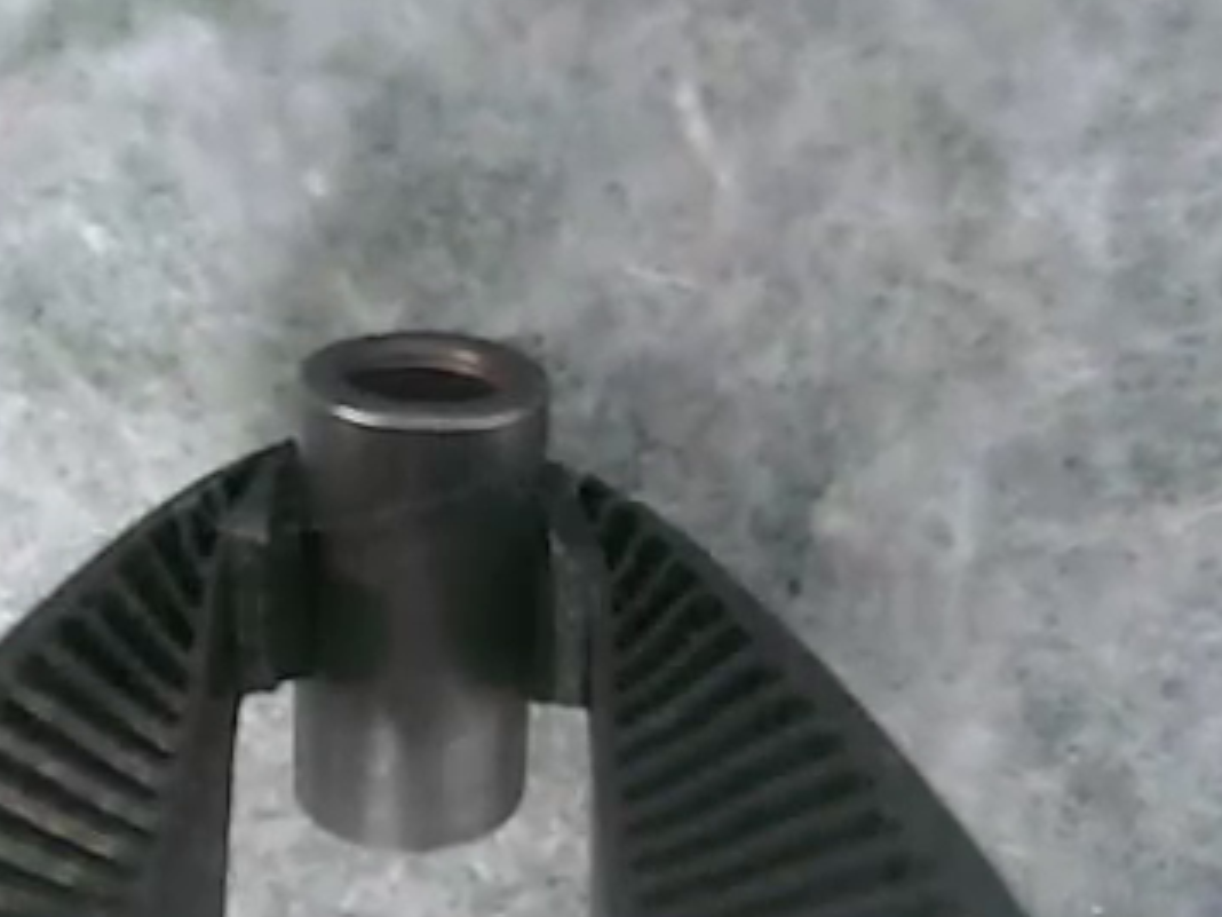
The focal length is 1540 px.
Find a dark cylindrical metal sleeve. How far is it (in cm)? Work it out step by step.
Pixel: (427, 427)
Opposite edges: (418, 847), (425, 335)
Span in pixels = √((425 − 418)² + (847 − 335)²) = 512 px
Physical span ≈ 3.8 cm
Depth = focal length × physical span / span in pixels = 1540 × 3.8 / 512 = 11.4 cm
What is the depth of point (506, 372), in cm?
11.5
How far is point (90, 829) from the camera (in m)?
0.087
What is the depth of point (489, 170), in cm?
11.8
